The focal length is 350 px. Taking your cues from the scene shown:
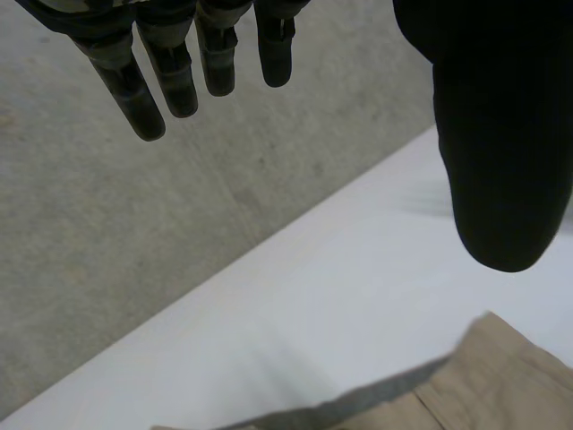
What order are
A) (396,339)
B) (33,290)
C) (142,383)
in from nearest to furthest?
(396,339) < (142,383) < (33,290)

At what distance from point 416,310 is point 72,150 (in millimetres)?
581

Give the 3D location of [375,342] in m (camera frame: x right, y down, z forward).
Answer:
(0.091, 0.128, 0.360)

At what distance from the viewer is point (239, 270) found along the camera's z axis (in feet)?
2.223

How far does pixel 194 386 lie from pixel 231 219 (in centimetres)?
36.0

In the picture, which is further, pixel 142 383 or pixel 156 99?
pixel 156 99

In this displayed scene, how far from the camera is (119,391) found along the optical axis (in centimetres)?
49.4

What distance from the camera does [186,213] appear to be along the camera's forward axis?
0.682 meters

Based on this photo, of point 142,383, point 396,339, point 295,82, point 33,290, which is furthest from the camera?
point 295,82

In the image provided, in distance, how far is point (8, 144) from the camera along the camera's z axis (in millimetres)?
545

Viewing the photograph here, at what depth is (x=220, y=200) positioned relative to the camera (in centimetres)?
70.9

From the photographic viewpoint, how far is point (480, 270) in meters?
0.386

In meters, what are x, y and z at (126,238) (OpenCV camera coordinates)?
(-0.294, 0.038, 0.640)

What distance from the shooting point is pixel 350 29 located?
0.794 meters

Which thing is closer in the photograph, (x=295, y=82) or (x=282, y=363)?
(x=282, y=363)

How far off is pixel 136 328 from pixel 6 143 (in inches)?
14.90

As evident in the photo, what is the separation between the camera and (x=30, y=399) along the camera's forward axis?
0.602 meters

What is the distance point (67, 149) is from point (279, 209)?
0.409 m

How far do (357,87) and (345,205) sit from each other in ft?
0.987

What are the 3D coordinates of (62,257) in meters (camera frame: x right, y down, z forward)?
(-0.386, 0.068, 0.598)

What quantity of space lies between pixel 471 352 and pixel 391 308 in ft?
0.348

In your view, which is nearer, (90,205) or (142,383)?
(142,383)

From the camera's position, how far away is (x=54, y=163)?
0.575 metres
